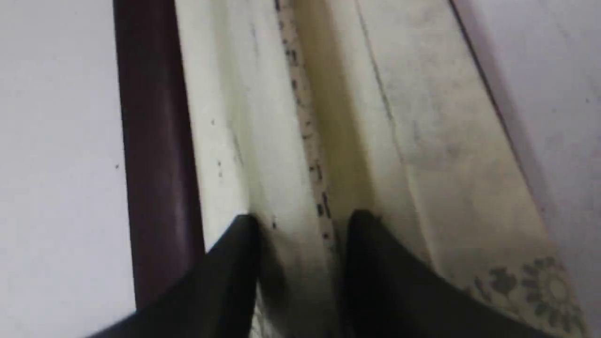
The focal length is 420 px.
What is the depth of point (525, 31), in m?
0.108
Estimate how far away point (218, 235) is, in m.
0.131
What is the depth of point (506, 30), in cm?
10.9
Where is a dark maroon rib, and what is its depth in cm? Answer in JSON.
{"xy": [165, 223], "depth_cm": 14.0}
